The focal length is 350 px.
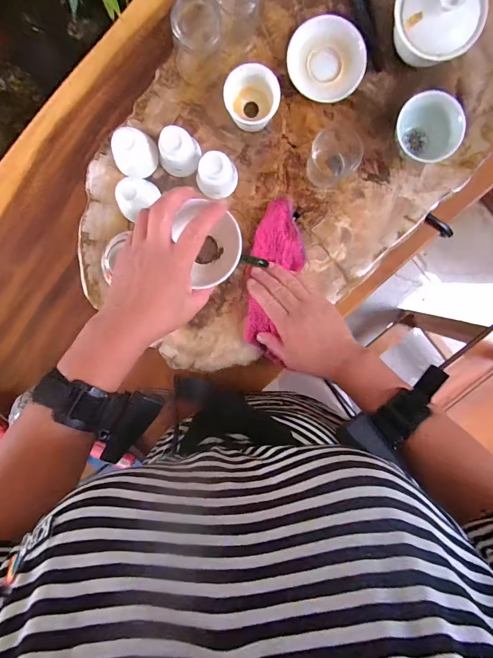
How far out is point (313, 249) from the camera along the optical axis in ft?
1.500

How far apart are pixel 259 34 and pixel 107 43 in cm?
20.5

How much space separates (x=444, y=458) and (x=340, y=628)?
0.227 metres

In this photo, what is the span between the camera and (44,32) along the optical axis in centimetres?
55.3

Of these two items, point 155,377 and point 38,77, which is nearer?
point 155,377

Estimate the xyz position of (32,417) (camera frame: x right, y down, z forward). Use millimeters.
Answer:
(-169, 69, 278)

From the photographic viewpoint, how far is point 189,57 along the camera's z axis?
0.421m

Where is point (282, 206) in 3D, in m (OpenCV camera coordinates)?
(0.045, -0.154, 0.438)

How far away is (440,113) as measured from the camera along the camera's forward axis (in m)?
0.399

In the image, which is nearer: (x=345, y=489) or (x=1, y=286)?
(x=345, y=489)

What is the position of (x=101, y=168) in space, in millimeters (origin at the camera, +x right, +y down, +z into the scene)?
(-182, -201, 440)

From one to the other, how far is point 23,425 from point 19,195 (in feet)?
1.201

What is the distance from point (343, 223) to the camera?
1.485 feet

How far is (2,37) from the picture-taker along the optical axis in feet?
1.820

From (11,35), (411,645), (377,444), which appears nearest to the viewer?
(411,645)

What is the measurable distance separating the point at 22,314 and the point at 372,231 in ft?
1.661

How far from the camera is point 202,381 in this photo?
1.748 feet

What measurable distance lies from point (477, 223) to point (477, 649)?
1376 mm

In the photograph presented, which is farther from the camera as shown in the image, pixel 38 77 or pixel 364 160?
pixel 38 77

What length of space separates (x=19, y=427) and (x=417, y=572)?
0.934 feet

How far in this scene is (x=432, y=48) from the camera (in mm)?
366

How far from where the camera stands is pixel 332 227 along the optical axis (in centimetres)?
45.4

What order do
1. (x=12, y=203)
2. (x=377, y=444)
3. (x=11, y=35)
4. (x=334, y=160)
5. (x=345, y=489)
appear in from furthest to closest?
(x=11, y=35) > (x=12, y=203) > (x=334, y=160) > (x=377, y=444) > (x=345, y=489)
